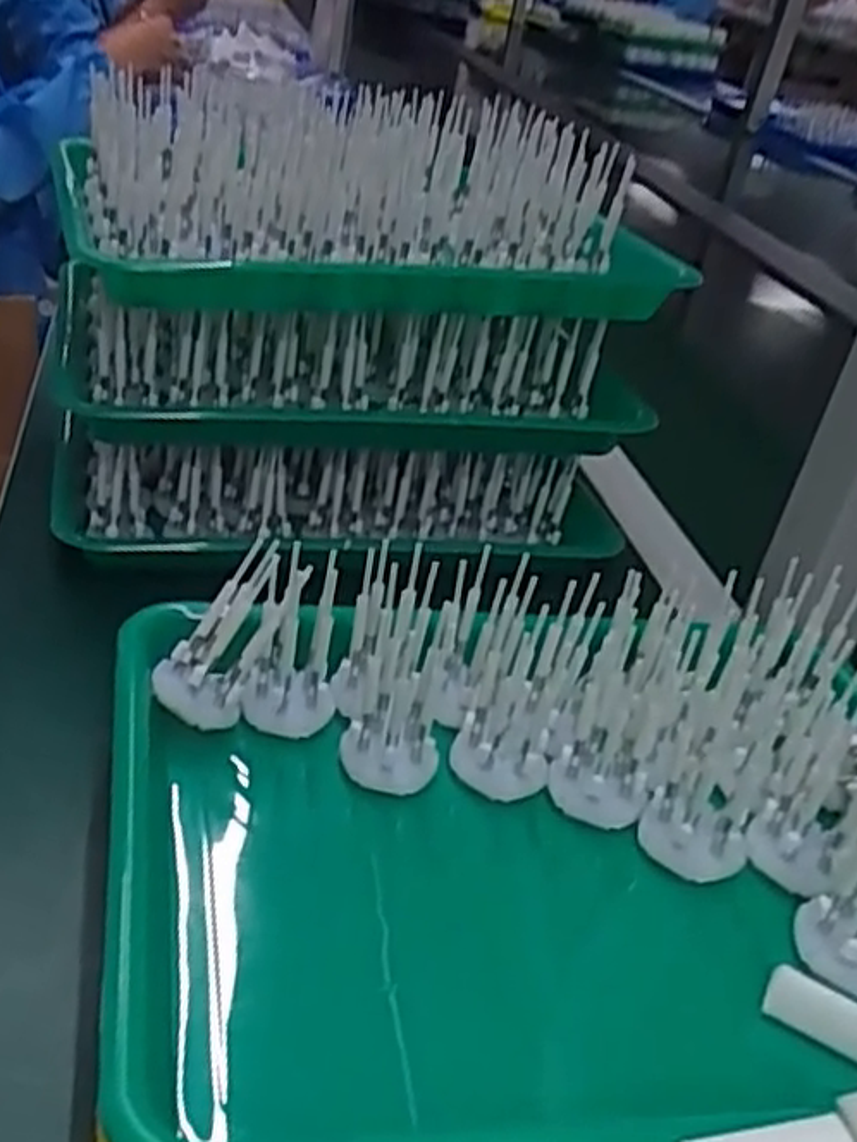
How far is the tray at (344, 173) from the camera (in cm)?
60.9
